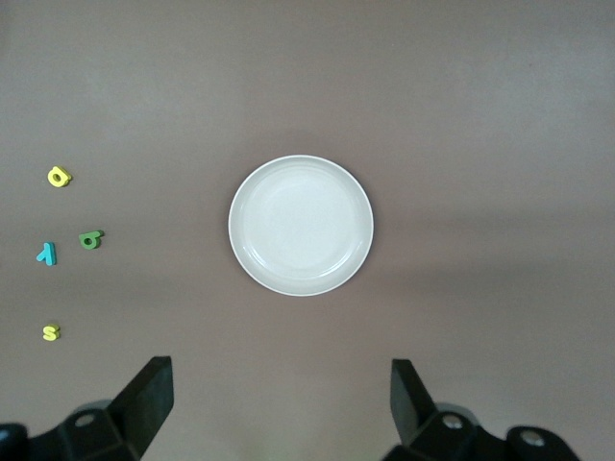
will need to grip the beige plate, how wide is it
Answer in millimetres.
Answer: 201 millimeters
